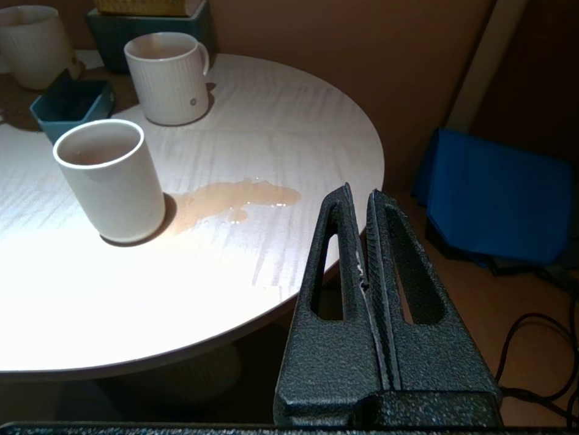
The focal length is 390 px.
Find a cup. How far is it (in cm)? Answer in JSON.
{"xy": [101, 152], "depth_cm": 37.1}
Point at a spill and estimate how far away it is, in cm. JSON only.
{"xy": [218, 198], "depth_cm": 43.9}
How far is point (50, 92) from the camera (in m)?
0.498
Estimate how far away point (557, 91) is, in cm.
73.7
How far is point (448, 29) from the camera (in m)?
0.724
